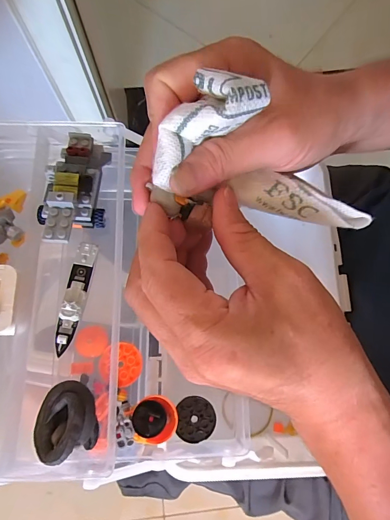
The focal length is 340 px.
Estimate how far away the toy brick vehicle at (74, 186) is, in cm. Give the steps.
Edge pixels: (79, 132), (66, 241)
Real size ≈ 7.6 cm
Size in pixels = √((79 - 66)² + (241 - 132)²) = 110 px
Depth = focal length · real size / size in pixels = 340 · 7.6 / 110 = 23.5 cm
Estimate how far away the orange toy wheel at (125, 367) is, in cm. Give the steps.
Edge pixels: (122, 341), (122, 388)
Real size ≈ 3.5 cm
Size in pixels = 388 - 341 = 47 px
Depth = focal length · real size / size in pixels = 340 · 3.5 / 47 = 25.3 cm
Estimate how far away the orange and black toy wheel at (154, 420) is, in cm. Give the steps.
Edge pixels: (154, 395), (154, 445)
Real size ≈ 3.4 cm
Size in pixels = 445 - 395 = 50 px
Depth = focal length · real size / size in pixels = 340 · 3.4 / 50 = 23.1 cm
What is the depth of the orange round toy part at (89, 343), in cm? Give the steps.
Edge pixels: (74, 342), (108, 342)
Real size ≈ 2.6 cm
Size in pixels = 108 - 74 = 34 px
Depth = focal length · real size / size in pixels = 340 · 2.6 / 34 = 26.0 cm
